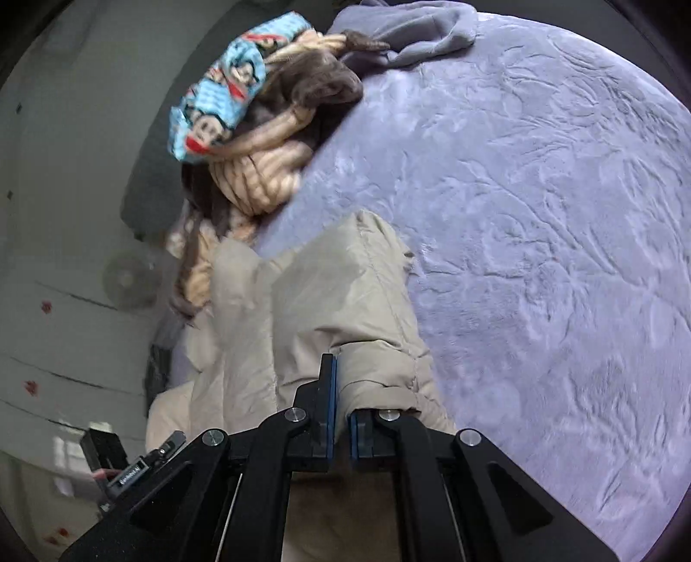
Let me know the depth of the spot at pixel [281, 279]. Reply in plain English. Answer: The depth is 217 millimeters.
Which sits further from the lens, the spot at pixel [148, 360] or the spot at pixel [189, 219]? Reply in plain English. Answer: That's the spot at pixel [148, 360].
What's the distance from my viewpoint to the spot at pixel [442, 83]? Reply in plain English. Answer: 178 millimeters or so.
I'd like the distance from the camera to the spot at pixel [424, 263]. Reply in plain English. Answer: Somewhere near 164 millimeters.
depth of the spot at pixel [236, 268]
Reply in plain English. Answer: The depth is 272 millimeters.
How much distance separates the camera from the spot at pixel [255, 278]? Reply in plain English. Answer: The camera is 260 millimeters from the spot at pixel [255, 278].
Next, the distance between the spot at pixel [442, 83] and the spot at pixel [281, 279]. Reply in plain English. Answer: It comes to 238 millimeters.
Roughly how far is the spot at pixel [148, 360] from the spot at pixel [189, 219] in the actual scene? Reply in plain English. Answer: I'd say 879 millimeters.
